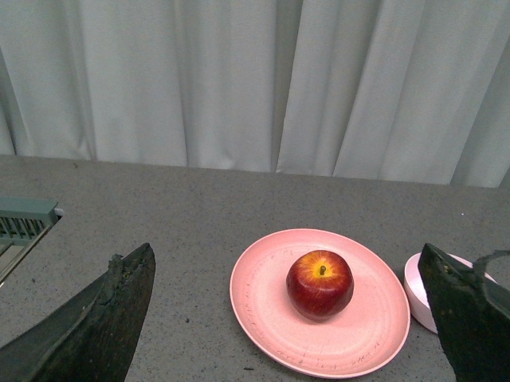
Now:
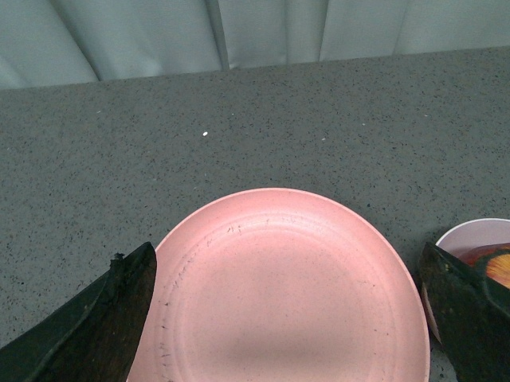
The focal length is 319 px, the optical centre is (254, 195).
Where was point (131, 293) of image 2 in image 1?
on the gripper
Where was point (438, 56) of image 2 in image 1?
[404, 184]
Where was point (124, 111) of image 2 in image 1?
[208, 184]
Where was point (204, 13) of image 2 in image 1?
[270, 138]
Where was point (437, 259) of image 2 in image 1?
on the gripper
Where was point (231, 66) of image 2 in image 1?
[277, 171]
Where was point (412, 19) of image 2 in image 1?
[387, 160]
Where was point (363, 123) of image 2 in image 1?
[361, 210]
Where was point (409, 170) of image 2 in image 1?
[391, 236]
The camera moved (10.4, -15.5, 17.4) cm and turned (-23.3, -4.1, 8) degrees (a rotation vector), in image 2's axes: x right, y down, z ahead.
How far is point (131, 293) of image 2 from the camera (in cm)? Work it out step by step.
Match in image 1: it moves with the camera, so can't triangulate
Depth ≈ 8.2 cm
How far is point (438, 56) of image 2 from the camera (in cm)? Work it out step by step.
Match in image 1: (404, 184)
Lens distortion: small
With the camera's turn undone = (404, 184) rotated by (23.3, 4.1, -8) degrees = (440, 14)
Shift in y = 14 - 56 = -42 px
Pixels from centre = 14 - 195 = -181 px
Depth = (focal length × move down - pixels from centre × move ahead) / shift = (319 × (-15.5) - (-181) × 17.4) / (-42) = (-4944.5 - (-3149.4)) / (-42) = -1795.1 / (-42) = 42.7 cm
